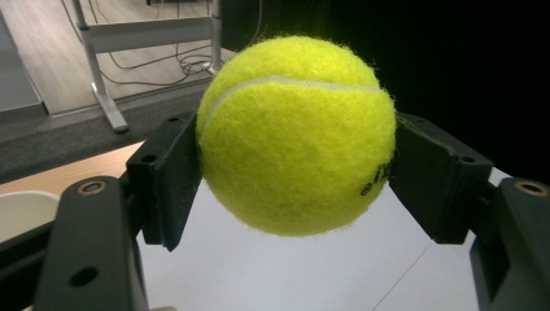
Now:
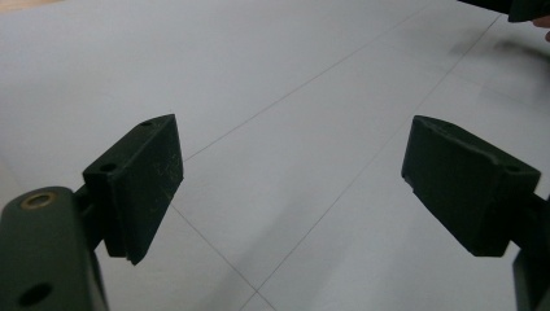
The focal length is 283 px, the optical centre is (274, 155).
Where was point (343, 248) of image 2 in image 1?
out of view
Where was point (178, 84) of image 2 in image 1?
[275, 296]
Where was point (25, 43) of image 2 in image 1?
hidden
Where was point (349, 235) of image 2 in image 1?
out of view
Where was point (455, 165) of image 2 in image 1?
on the gripper
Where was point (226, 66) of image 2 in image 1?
[312, 271]
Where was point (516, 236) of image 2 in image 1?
on the gripper
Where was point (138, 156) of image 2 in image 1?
on the gripper
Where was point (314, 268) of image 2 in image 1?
out of view
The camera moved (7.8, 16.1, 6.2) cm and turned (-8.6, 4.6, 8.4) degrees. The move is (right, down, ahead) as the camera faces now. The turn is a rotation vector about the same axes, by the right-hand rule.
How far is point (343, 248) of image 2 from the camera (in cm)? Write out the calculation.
In image 1: out of view, so can't triangulate
Depth by eye ≈ 15.6 cm
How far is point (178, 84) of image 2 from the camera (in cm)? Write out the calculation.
In image 1: (275, 296)
Lens distortion: small
Without the rotation = (275, 296) rotated by (8.6, -4.6, -8.4) degrees = (269, 247)
Shift in y = 247 − 84 = 163 px
Pixels from centre = 247 − 155 = 92 px
Depth = (focal length × move down − pixels from centre × move ahead) / shift = (283 × 16.1 − 92 × 6.2) / 163 = (4556.3 − 570.4) / 163 = 3985.9 / 163 = 24.5 cm
